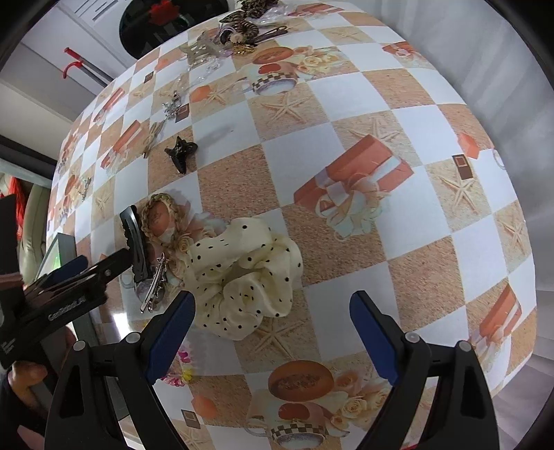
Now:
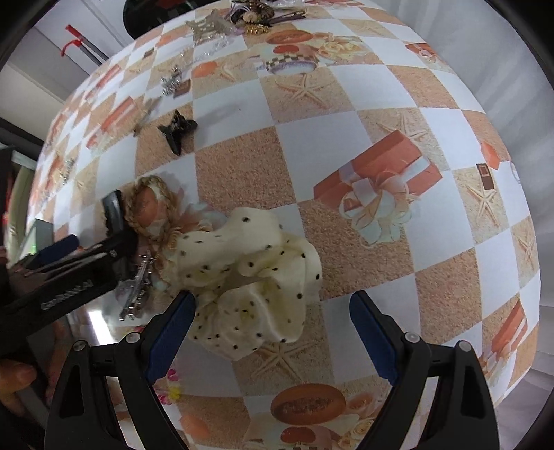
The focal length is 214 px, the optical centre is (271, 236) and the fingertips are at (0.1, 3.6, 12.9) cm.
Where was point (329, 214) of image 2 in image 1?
[307, 215]
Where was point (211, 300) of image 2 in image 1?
[217, 292]
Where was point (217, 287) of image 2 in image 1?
[221, 280]
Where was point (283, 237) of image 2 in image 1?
[272, 237]
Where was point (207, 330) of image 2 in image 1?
[215, 316]
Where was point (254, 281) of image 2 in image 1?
[252, 271]
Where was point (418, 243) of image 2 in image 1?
[389, 234]
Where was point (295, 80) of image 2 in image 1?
[277, 99]
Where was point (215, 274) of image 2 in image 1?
[223, 270]
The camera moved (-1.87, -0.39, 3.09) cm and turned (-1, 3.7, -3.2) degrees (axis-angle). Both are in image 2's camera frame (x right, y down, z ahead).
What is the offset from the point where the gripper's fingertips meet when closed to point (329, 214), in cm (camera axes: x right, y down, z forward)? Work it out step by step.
In image 1: (307, 215)
Lens distortion: small
Corrected for the turn = (307, 215) rotated by (1, -3.7, 3.2) degrees = (294, 213)
Shift in x = 294 - 329 = -35 px
Pixels from centre = 294 - 271 = 23 px
Depth = (focal length * move right - pixels from centre * move ahead) / shift = (214 * (-1.87) - 23 * 3.09) / (-35) = (-400.18 - 71.07) / (-35) = -471.25 / (-35) = 13.5 cm
Right of the camera = (x - centre x) * depth / focal length = (329 - 271) * 13.5 / 214 = 3.7 cm
Down from the camera = (y - centre y) * depth / focal length = (214 - 236) * 13.5 / 214 = -1.4 cm
Offset = (right, down, depth) - fingertips = (3.7, -1.4, 13.5) - (0.1, 3.6, 12.9) = (3.6, -5.0, 0.6) cm
Between the fingers? no
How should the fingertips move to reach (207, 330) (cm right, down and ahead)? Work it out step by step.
In image 1: (215, 316)
Lens distortion: too large to triangulate
Estimated depth ~ 11.1 cm
Right of the camera ~ -3.7 cm
Down from the camera ~ 5.4 cm
Offset = (right, down, depth) - fingertips = (-3.7, 5.4, 11.1) - (0.1, 3.6, 12.9) = (-3.8, 1.8, -1.8) cm
Between the fingers? maybe
